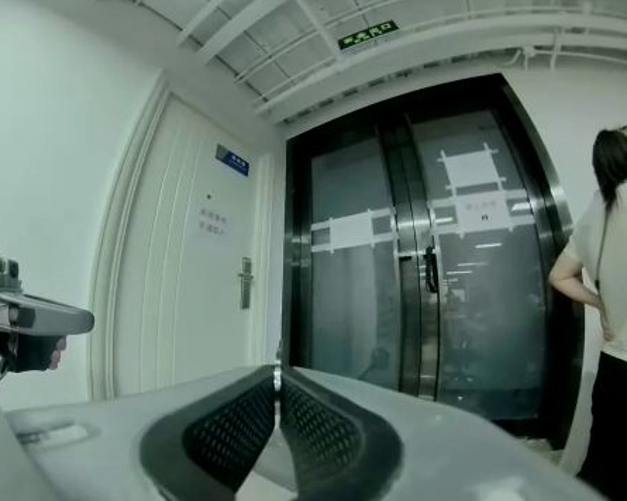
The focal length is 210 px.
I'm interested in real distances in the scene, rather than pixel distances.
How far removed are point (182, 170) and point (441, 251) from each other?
1489 mm

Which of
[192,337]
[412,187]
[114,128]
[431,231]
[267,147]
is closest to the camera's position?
[114,128]

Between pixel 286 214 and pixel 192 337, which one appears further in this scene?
pixel 286 214

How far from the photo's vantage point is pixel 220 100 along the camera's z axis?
1167mm

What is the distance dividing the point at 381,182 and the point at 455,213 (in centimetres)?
52.6

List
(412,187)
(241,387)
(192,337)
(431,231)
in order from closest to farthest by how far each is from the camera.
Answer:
(241,387), (192,337), (431,231), (412,187)

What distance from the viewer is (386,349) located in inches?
47.78

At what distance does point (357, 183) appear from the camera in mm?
1529

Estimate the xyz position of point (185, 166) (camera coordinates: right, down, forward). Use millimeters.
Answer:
(-660, -451, 951)

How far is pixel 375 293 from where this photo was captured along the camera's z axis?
1324mm

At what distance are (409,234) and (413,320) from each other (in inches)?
19.99

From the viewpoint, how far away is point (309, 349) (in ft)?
4.801

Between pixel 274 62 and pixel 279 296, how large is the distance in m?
1.721

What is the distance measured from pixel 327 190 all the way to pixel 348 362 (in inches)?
49.59

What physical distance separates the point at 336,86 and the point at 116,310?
1885mm

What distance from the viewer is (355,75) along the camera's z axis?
125.3 cm

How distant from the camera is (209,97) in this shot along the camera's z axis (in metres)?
1.087

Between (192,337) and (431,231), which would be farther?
(431,231)

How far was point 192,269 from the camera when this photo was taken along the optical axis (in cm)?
95.7

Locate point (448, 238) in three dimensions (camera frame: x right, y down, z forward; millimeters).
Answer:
(787, -72, 1159)

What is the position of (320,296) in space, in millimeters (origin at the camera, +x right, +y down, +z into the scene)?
(54, 330, 1518)

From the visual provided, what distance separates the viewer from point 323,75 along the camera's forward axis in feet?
3.902

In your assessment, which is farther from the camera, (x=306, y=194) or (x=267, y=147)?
(x=306, y=194)
